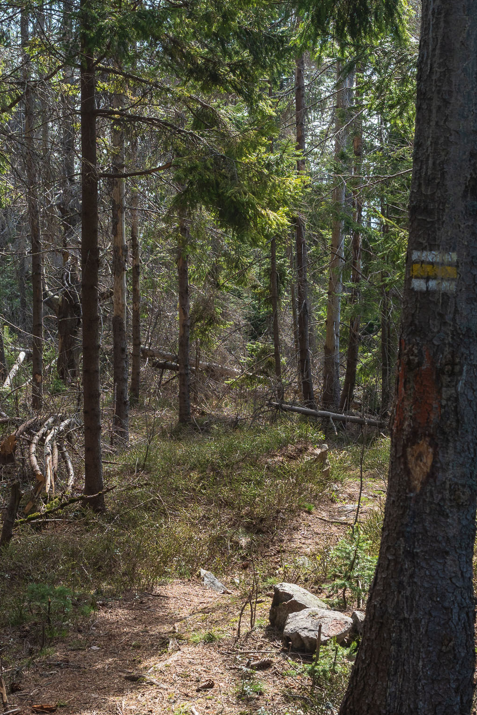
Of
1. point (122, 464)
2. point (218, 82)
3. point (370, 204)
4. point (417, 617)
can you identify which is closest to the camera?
point (417, 617)

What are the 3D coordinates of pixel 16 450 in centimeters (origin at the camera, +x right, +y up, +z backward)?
(-351, -148, -920)

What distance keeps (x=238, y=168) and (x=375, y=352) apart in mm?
9245

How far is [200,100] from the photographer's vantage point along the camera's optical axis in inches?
309

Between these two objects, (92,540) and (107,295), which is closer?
(92,540)

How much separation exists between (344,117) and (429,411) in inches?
492

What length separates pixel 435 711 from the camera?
8.86 feet

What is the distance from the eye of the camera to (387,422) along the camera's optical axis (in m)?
12.2

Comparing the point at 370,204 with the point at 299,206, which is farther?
the point at 370,204

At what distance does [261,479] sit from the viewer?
8677 millimetres

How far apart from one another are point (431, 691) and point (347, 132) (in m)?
13.9

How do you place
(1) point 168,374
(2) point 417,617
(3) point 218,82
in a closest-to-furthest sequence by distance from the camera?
1. (2) point 417,617
2. (3) point 218,82
3. (1) point 168,374

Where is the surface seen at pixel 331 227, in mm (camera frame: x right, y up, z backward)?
(2364, 3299, -14711)

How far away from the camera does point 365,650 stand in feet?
9.45

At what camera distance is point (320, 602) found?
5076 millimetres

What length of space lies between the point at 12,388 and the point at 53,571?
6.28 metres

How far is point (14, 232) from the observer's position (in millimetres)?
17595

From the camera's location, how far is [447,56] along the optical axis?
268 centimetres

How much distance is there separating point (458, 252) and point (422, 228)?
0.20 meters

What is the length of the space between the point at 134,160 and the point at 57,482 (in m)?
6.36

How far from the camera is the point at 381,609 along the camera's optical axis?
9.25 feet

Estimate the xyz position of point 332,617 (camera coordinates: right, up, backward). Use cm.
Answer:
(74, -205, -455)

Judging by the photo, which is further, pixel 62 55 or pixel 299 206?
pixel 299 206
